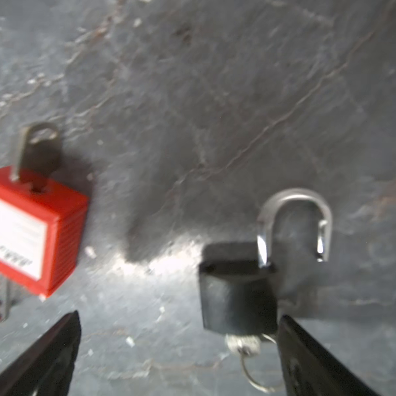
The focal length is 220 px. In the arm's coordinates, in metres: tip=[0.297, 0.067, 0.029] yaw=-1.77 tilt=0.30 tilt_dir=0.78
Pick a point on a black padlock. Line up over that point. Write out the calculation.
Black padlock: at (238, 291)
Going straight down, the gripper lands at: (184, 294)
Offset right in the image: about 0.024 m
Offset up in the image: about 0.016 m
Image right, in the arm's axes = (cos(yaw), sin(yaw)) = (cos(-1.77), sin(-1.77)) = (-0.198, -0.980)
Image up, in the arm's axes = (-sin(yaw), cos(yaw)) = (0.980, -0.198)
Move = offset right * image right + offset up * image up = 0.024 * (-0.198, -0.980) + 0.016 * (0.980, -0.198) = (0.011, -0.027) m
Goal = tip + move = (0.297, 0.067) + (0.011, -0.027) = (0.308, 0.040) m
Distance to move = sqrt(0.011^2 + (-0.027)^2) = 0.029 m
Lined up already (within 0.02 m)? 0.029 >= 0.02, so no
